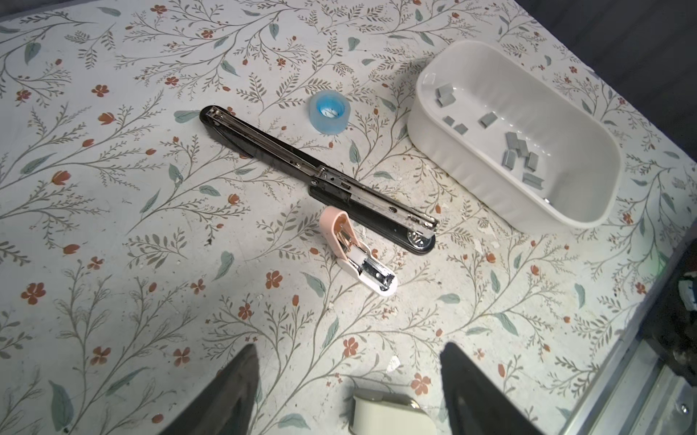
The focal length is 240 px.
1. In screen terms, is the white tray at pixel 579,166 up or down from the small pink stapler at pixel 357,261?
up
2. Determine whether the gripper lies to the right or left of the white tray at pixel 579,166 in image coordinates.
left
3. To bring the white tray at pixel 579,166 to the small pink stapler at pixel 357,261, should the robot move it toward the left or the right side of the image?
left
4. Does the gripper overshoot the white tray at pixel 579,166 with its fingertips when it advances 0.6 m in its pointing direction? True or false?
true
